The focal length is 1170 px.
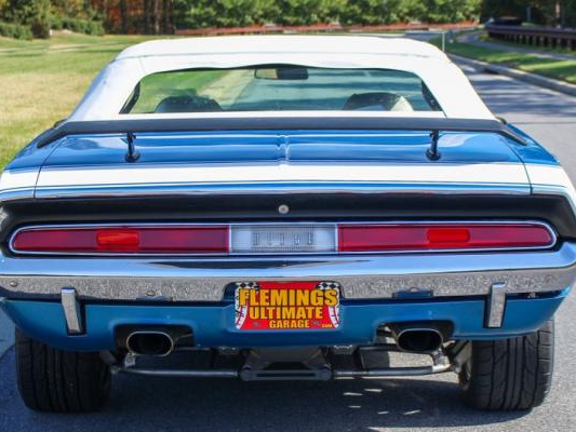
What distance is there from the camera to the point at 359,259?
3.80m

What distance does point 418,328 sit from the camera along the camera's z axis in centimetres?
387

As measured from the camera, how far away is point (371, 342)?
3.93 m

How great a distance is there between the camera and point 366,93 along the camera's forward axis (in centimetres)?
541

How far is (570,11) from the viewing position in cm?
5564

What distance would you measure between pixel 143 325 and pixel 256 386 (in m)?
1.20

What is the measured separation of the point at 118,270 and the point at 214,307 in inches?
13.2

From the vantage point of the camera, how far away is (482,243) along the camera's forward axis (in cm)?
387

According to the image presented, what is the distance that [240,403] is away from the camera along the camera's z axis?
4725 mm

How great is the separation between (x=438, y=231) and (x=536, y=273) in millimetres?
351

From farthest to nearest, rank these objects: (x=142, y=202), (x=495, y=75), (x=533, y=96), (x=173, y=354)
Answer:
(x=495, y=75)
(x=533, y=96)
(x=173, y=354)
(x=142, y=202)

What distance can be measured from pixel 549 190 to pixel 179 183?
47.7 inches

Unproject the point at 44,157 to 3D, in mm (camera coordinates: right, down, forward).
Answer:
(-854, -207, 4091)

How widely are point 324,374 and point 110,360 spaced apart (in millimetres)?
833

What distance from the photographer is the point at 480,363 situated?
4330mm

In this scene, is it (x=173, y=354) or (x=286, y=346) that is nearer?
(x=286, y=346)

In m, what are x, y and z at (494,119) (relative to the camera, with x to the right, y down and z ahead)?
(0.83, -0.39, 4.71)

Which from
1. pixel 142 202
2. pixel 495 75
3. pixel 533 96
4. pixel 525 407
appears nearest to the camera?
pixel 142 202

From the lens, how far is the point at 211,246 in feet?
12.6

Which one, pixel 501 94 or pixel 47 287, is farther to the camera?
pixel 501 94

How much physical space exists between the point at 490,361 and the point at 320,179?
3.48 ft

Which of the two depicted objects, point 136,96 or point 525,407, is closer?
point 525,407

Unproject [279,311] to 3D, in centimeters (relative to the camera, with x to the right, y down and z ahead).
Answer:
(-3, 31, 382)
